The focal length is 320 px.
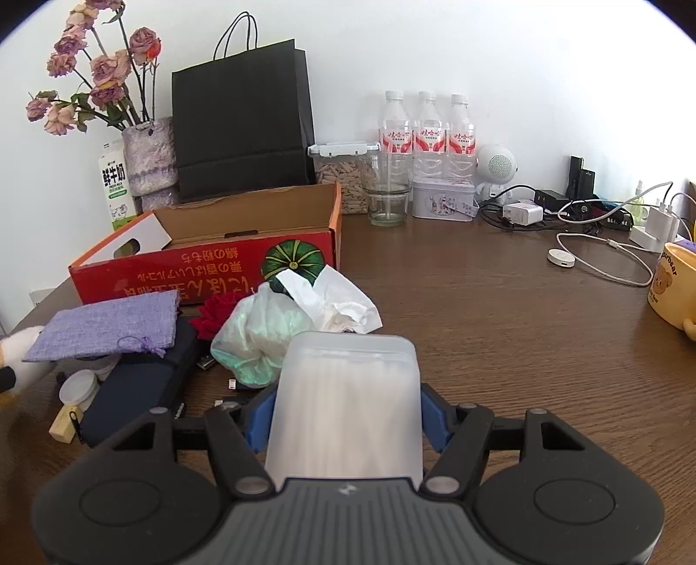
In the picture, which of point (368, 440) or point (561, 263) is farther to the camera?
point (561, 263)

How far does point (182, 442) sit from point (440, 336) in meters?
0.216

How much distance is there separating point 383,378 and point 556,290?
0.293 meters

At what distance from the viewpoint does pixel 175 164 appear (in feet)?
1.714

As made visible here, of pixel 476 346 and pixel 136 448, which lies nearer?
pixel 136 448

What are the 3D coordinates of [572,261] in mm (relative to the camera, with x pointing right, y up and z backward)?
(295, 70, -351)

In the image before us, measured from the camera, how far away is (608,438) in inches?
5.96

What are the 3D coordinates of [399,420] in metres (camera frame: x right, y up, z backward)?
(0.018, -0.038, -0.112)

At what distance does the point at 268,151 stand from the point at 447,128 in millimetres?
328

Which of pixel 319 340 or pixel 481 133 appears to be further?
pixel 481 133

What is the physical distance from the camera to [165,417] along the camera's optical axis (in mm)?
78

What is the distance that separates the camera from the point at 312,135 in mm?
542

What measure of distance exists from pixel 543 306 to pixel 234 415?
302 mm

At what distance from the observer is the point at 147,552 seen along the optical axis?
33 mm

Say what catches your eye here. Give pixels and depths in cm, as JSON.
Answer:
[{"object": "white tissue", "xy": [335, 298], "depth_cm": 22.9}, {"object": "crumpled pale green bag", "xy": [261, 335], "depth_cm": 18.5}, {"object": "brown wooden table", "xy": [500, 330], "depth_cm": 25.6}, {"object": "red fabric flower", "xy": [215, 313], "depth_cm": 23.5}]

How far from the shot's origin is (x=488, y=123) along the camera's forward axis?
20.73 inches

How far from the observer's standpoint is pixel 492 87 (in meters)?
0.482

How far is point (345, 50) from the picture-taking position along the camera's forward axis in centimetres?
46.7
